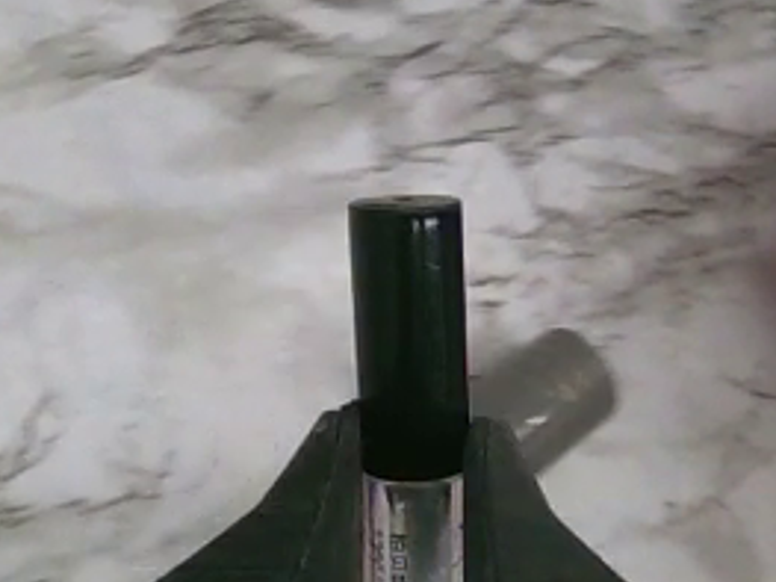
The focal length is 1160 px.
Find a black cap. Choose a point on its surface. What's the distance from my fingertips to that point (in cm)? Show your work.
Where the fingertips would meet: pixel (420, 442), depth ~ 14.9 cm
Black cap: pixel (408, 237), depth ~ 13.8 cm
Forward = object depth - fingertip depth = 13.8 - 14.9 = -1.1 cm
Right of the fingertips ~ -0.1 cm
Down from the fingertips ~ -2.6 cm
Straight-line distance = sqrt(forward**2 + right**2 + down**2) = sqrt((-1.1)**2 + (-0.1)**2 + (-2.6)**2) = 2.8 cm
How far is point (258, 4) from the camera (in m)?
0.31
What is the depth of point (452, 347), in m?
0.14
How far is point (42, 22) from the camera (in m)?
0.28
